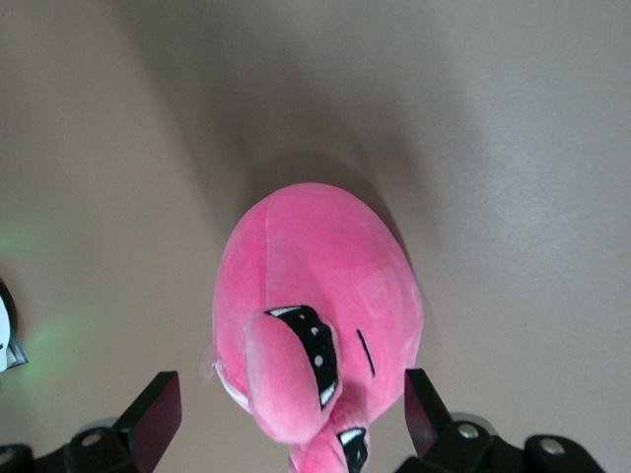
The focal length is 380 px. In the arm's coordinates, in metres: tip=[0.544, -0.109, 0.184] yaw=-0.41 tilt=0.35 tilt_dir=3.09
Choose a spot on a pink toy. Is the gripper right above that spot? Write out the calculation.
Pink toy: pixel (318, 312)
Going straight down, the gripper lands at: (292, 376)
Gap right in the picture ≈ -0.001 m
Gap up in the picture ≈ 0.012 m
Picture right, in the arm's axes = (cos(yaw), sin(yaw)) = (cos(-0.41), sin(-0.41)) = (0.917, -0.399)
Picture up, in the arm's axes = (-sin(yaw), cos(yaw)) = (0.399, 0.917)
Move = gap right · picture right + gap up · picture up = -0.001 · (0.917, -0.399) + 0.012 · (0.399, 0.917) = (0.004, 0.011) m
New position = tip + move = (0.544, -0.109) + (0.004, 0.011) = (0.548, -0.098) m
Length of the move = √(0.004² + 0.011²) = 0.012 m
Lined up (within 0.02 m)? 0.012 < 0.02, so yes
